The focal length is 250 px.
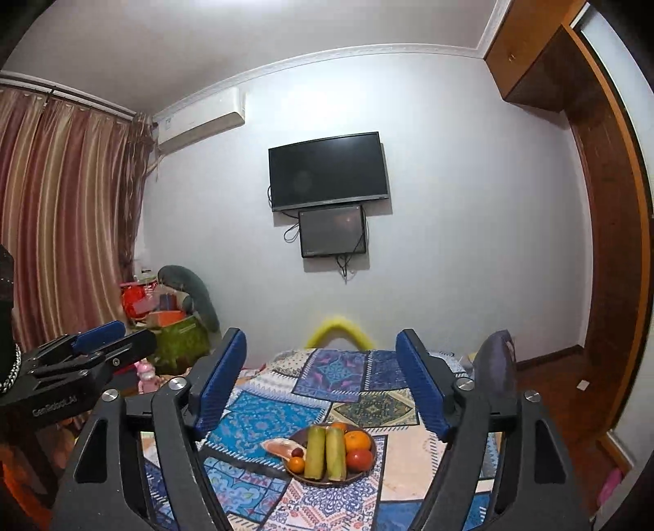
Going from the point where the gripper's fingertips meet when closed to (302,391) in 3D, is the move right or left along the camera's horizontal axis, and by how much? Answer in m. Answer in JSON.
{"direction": "left", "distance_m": 0.053}

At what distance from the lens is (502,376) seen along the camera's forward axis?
3.714ft

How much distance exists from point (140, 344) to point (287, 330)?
1616 millimetres

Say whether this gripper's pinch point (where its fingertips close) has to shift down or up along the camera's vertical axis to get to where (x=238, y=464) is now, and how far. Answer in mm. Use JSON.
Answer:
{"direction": "down", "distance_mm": 372}

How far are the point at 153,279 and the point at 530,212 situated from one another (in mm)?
2967

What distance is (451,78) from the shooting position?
126.3 cm

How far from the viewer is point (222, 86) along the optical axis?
5.294 ft

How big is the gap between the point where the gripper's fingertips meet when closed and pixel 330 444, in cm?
39.2

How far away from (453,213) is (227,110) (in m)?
1.731

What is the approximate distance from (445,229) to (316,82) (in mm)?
1382

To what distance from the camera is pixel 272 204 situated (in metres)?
1.573

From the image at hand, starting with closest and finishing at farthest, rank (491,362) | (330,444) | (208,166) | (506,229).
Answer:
(330,444) < (491,362) < (506,229) < (208,166)

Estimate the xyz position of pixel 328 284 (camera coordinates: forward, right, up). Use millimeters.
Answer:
(1615, 61, -88)

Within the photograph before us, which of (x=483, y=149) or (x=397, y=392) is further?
(x=483, y=149)

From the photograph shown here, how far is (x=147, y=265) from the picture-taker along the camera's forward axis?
5.995 ft

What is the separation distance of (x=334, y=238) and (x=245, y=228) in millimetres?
647

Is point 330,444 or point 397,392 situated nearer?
point 330,444

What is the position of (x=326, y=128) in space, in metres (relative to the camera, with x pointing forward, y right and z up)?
(1.514, 0.048, 0.959)

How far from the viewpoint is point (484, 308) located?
4.610ft

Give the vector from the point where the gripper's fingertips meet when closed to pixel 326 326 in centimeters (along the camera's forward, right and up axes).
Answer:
(148.5, 4.8, -32.5)

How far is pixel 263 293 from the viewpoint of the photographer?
1714mm

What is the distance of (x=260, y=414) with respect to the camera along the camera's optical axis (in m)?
0.582

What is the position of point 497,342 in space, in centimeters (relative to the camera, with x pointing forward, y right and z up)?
(122.9, 110.0, -44.6)

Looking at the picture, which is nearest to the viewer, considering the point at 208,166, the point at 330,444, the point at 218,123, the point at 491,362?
the point at 330,444

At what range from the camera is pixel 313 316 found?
165.5cm

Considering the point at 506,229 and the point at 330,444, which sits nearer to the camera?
the point at 330,444

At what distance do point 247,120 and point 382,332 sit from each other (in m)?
1.817
